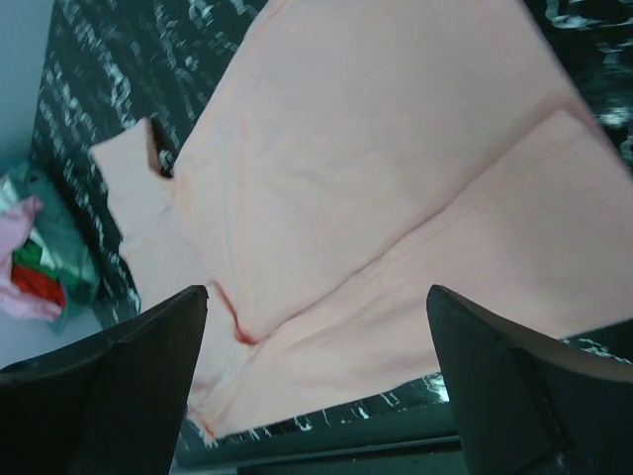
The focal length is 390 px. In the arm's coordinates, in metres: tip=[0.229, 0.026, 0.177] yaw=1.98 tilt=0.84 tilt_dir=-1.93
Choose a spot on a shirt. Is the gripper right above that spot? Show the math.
Shirt: pixel (375, 178)
Where the gripper would land: (464, 210)
Gap right in the image ≈ -0.073 m
Gap up in the image ≈ 0.015 m
Image right, in the arm's axes = (cos(yaw), sin(yaw)) = (cos(1.98), sin(1.98)) = (-0.398, 0.917)
Image up, in the arm's axes = (-sin(yaw), cos(yaw)) = (-0.917, -0.398)
Move = gap right × image right + gap up × image up = -0.073 × (-0.398, 0.917) + 0.015 × (-0.917, -0.398) = (0.015, -0.073) m
Goal = tip + move = (0.229, 0.026) + (0.015, -0.073) = (0.244, -0.047) m
Length of the move = √(0.015² + (-0.073)²) = 0.075 m
Lined up (within 0.02 m)? 0.075 ≥ 0.02, so no
